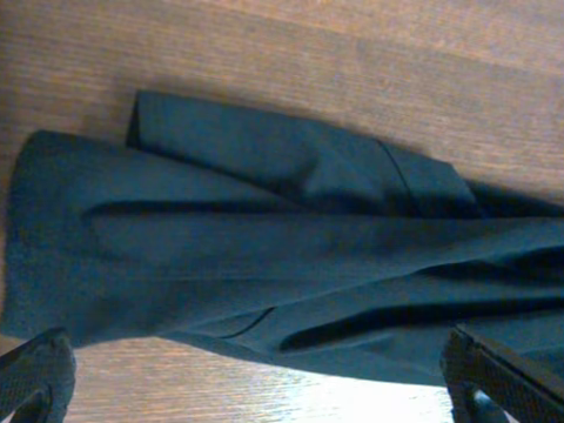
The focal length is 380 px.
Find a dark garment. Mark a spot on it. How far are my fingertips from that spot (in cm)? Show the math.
Where the fingertips would meet: pixel (256, 347), depth ≈ 9.5 cm
Dark garment: pixel (261, 239), depth ≈ 17.5 cm
Ahead = object depth - fingertip depth = 17.5 - 9.5 = 8.0 cm
Right of the fingertips ≈ 0.1 cm
Down from the fingertips ≈ -2.1 cm
Straight-line distance = √(ahead² + right² + down²) = √(8.0² + 0.1² + (-2.1)²) = 8.3 cm
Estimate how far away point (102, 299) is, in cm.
16.4
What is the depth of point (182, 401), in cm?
19.0
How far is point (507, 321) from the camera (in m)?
0.225
